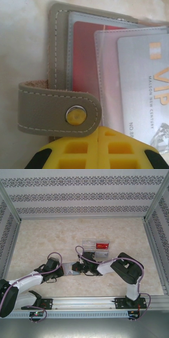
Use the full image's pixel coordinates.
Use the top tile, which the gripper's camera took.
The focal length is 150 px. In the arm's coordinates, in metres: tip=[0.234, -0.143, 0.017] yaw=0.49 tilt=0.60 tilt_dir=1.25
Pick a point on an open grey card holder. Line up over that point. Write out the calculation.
Open grey card holder: at (59, 43)
Where the gripper would land: (93, 129)
Offset right in the image ≈ -0.023 m
Offset up in the image ≈ 0.055 m
Image right, in the arm's axes = (cos(yaw), sin(yaw)) = (cos(0.49), sin(0.49)) = (0.882, 0.471)
Image up, in the arm's axes = (-sin(yaw), cos(yaw)) = (-0.471, 0.882)
Move = offset right · image right + offset up · image up = -0.023 · (0.882, 0.471) + 0.055 · (-0.471, 0.882) = (-0.046, 0.038) m
Goal = tip + move = (0.234, -0.143) + (-0.046, 0.038) = (0.188, -0.105) m
Length of the move = √((-0.046)² + 0.038²) = 0.060 m
Already lined up (within 0.02 m)? 0.060 ≥ 0.02, so no
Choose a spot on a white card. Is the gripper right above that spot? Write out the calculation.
White card: at (152, 81)
Where the gripper would land: (93, 129)
Offset right in the image ≈ 0.039 m
Offset up in the image ≈ 0.033 m
Image right, in the arm's axes = (cos(yaw), sin(yaw)) = (cos(0.49), sin(0.49)) = (0.882, 0.471)
Image up, in the arm's axes = (-sin(yaw), cos(yaw)) = (-0.471, 0.882)
Move = offset right · image right + offset up · image up = 0.039 · (0.882, 0.471) + 0.033 · (-0.471, 0.882) = (0.019, 0.047) m
Goal = tip + move = (0.234, -0.143) + (0.019, 0.047) = (0.253, -0.096) m
Length of the move = √(0.019² + 0.047²) = 0.051 m
Lined up (within 0.02 m)? 0.051 ≥ 0.02, so no
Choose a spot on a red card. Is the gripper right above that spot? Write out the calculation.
Red card: at (86, 55)
Where the gripper would land: (93, 129)
Offset right in the image ≈ -0.008 m
Offset up in the image ≈ 0.049 m
Image right, in the arm's axes = (cos(yaw), sin(yaw)) = (cos(0.49), sin(0.49)) = (0.882, 0.471)
Image up, in the arm's axes = (-sin(yaw), cos(yaw)) = (-0.471, 0.882)
Move = offset right · image right + offset up · image up = -0.008 · (0.882, 0.471) + 0.049 · (-0.471, 0.882) = (-0.030, 0.039) m
Goal = tip + move = (0.234, -0.143) + (-0.030, 0.039) = (0.204, -0.104) m
Length of the move = √((-0.030)² + 0.039²) = 0.049 m
Lined up (within 0.02 m)? 0.049 ≥ 0.02, so no
